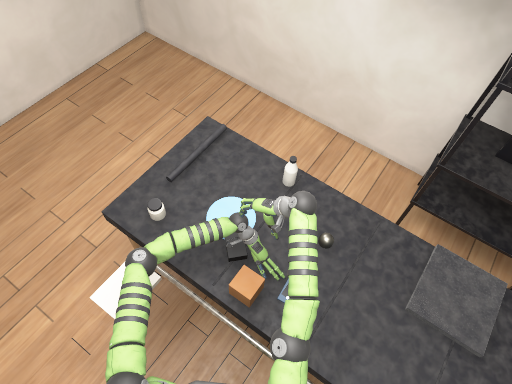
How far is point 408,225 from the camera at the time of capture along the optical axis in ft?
8.361

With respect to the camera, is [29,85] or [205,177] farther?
[29,85]

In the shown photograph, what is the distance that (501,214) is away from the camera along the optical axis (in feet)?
7.333

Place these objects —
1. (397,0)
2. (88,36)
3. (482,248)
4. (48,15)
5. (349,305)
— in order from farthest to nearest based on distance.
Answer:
(88,36) > (48,15) > (482,248) > (397,0) > (349,305)

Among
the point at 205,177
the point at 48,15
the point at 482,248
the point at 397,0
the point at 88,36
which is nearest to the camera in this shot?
the point at 205,177

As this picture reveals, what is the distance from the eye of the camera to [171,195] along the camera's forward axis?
172.6cm

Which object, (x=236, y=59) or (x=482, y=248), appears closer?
(x=482, y=248)

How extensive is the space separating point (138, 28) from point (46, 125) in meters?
1.290

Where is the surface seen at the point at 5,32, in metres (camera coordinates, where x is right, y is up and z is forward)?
(-1.701, 1.083, 2.551)

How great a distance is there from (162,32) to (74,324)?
101.83 inches

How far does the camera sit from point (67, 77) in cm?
313.7

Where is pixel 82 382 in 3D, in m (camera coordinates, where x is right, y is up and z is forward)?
(-0.900, -0.988, 1.949)

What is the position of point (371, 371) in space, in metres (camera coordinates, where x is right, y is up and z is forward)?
(0.417, -0.648, 1.357)

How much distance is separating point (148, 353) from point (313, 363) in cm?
107.2

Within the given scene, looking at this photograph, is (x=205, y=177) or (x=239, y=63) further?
(x=239, y=63)

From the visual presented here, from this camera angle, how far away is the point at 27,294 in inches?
85.93

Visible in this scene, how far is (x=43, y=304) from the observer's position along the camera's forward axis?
2156 millimetres

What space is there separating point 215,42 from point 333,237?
86.05 inches

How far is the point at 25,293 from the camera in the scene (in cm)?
218.5

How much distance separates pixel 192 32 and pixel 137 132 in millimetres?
1024

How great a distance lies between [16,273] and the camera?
224.7 centimetres

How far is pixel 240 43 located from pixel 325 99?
2.655 feet

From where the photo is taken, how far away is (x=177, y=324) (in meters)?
2.128
